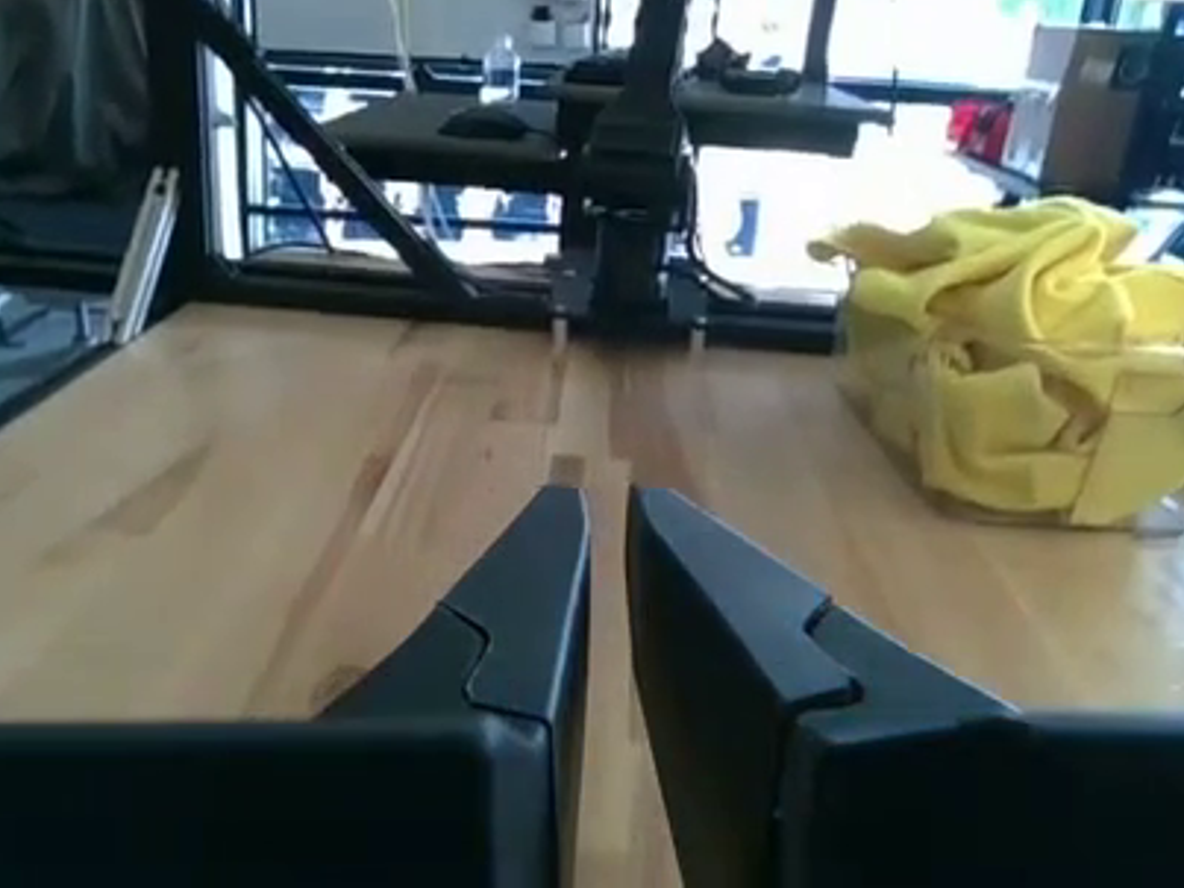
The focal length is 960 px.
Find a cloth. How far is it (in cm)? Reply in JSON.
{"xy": [1059, 369], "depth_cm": 48.2}
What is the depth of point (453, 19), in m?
3.315
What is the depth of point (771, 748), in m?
0.062
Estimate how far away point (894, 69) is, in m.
3.499
